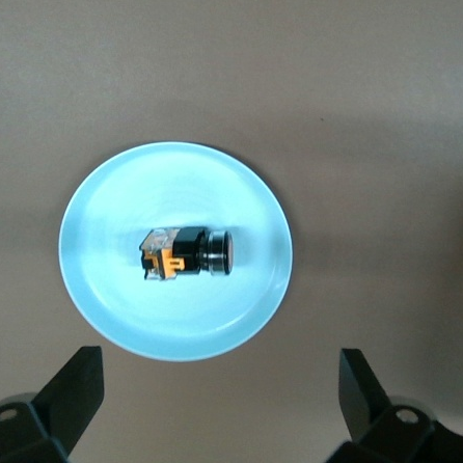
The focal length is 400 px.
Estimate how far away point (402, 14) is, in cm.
29.6
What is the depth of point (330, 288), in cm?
35.4
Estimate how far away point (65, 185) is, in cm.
32.1
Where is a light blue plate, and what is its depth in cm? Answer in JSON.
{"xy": [158, 185], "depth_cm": 31.5}
